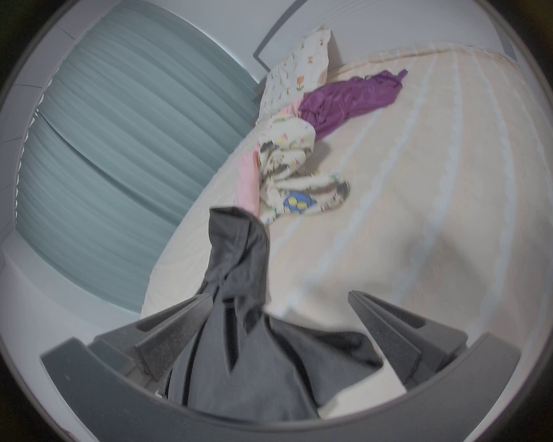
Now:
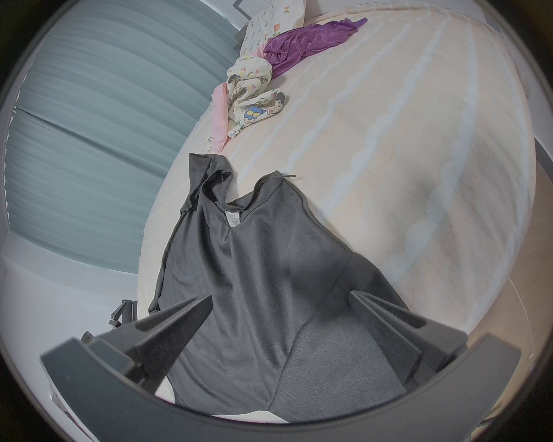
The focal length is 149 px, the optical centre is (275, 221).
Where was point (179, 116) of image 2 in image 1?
[196, 165]
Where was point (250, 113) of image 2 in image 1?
[292, 202]
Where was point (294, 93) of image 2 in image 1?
[356, 180]
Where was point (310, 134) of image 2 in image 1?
[405, 276]
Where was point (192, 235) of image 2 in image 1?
[211, 349]
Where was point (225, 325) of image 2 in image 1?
out of view
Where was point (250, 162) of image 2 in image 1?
[301, 289]
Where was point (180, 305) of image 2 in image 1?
on the gripper
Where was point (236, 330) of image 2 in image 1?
out of view
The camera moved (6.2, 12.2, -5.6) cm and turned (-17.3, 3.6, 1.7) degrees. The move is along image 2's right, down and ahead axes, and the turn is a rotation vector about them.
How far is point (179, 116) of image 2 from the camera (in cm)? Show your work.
Match in image 1: (196, 165)
Lens distortion: too large to triangulate
Depth by eye ≈ 104.9 cm
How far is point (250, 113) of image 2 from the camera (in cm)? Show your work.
Match in image 1: (292, 202)
Lens distortion: too large to triangulate
Depth by eye ≈ 25.5 cm
